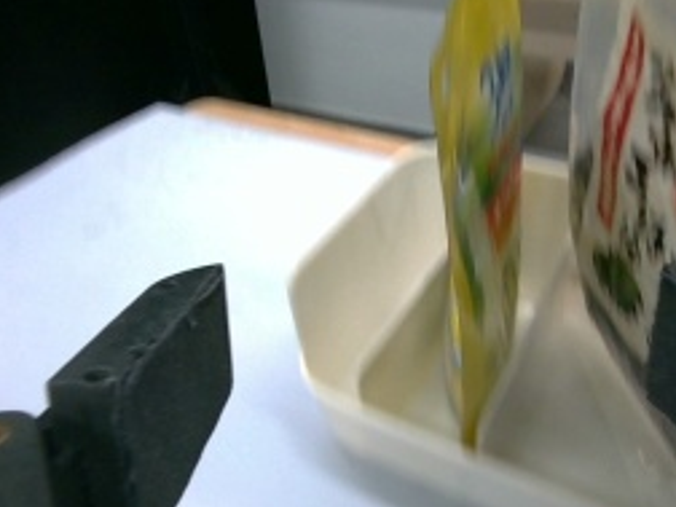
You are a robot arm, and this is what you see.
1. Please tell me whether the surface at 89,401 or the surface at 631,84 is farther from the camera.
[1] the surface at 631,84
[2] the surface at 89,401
1
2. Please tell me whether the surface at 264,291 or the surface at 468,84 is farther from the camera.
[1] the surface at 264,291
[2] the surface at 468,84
1
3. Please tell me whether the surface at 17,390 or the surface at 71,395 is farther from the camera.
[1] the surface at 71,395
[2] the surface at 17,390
2
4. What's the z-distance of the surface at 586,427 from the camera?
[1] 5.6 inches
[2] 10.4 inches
2
